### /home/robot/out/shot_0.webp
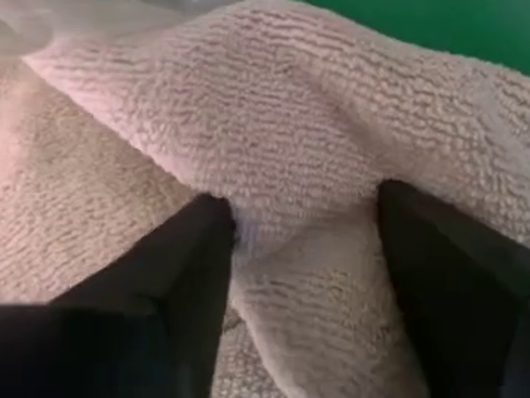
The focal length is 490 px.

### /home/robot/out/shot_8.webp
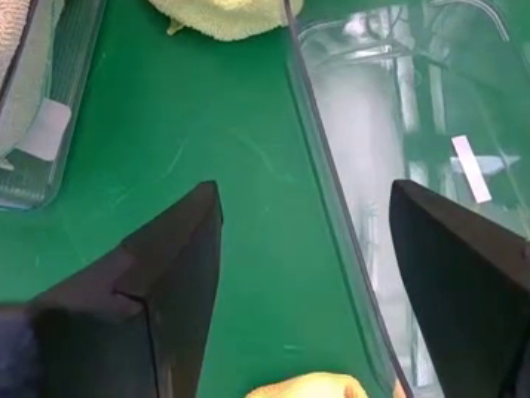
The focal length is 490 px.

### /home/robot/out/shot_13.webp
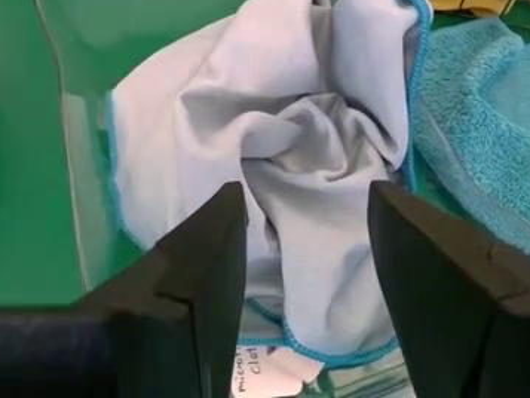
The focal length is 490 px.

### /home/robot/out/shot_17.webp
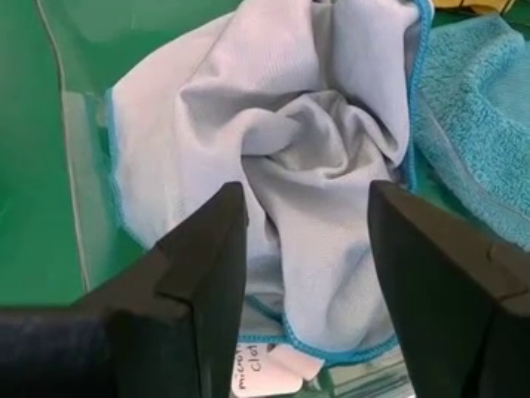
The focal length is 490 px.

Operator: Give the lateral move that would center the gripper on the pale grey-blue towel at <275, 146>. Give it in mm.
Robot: left: 3
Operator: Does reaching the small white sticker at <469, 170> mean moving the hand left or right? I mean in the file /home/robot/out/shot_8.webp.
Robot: right
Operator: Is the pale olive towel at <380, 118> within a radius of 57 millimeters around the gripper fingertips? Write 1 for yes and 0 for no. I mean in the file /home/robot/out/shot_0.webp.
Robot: 1
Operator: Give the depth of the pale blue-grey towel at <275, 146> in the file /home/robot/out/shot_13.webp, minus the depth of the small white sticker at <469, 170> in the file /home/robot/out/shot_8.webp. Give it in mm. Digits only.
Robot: -55
